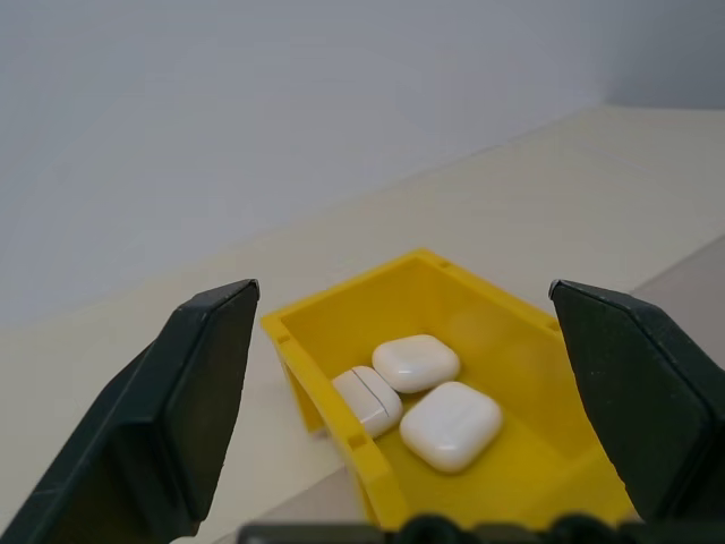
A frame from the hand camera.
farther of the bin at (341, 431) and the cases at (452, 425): the cases
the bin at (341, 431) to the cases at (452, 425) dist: 7.9 centimeters
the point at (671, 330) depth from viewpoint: 7.1 centimeters
